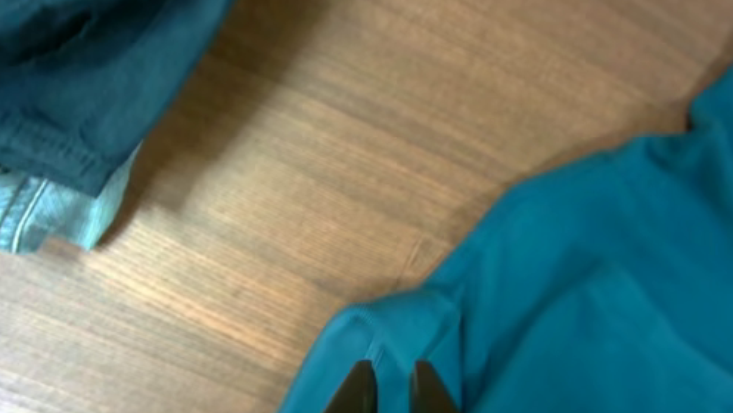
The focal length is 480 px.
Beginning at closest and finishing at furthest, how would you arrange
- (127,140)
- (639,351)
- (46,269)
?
(127,140) → (46,269) → (639,351)

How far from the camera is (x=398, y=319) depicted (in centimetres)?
25.2

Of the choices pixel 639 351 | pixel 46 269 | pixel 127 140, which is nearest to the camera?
pixel 127 140

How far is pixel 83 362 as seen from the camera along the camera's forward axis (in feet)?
0.818

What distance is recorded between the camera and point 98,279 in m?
0.253

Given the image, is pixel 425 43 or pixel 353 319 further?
pixel 425 43

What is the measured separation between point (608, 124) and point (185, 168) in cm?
25.1

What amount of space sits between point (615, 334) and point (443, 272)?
114 mm

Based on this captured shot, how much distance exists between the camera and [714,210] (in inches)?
11.38

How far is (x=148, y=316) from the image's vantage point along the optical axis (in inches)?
10.01

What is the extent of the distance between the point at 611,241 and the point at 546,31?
13.4cm

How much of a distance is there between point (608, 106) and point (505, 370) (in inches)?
6.84

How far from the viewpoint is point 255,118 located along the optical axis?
0.268 m

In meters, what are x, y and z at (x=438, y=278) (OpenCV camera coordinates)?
(0.041, 0.040, 0.268)

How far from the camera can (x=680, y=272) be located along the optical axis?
0.932ft

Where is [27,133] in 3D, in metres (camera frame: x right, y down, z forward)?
(-0.131, -0.028, 0.193)

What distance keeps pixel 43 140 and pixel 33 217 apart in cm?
4.4

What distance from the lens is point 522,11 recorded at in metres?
0.289

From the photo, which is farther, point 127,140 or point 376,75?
point 376,75

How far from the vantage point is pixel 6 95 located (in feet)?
0.620

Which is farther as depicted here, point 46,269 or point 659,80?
point 659,80

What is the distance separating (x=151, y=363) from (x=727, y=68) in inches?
15.42

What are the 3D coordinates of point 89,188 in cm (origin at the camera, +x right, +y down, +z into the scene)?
(-11.5, -0.8, 20.6)
